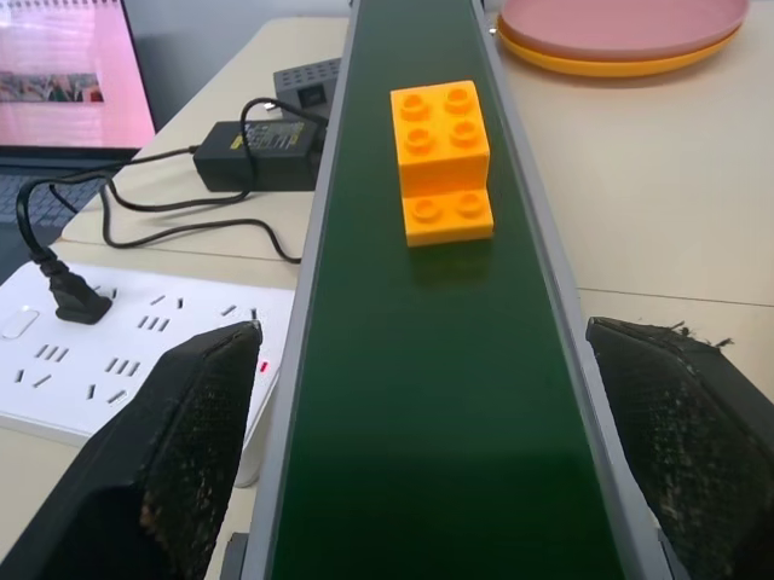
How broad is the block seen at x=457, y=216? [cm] 2 centimetres
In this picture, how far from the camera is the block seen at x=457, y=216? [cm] 18 centimetres
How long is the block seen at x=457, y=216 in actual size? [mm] 32 millimetres
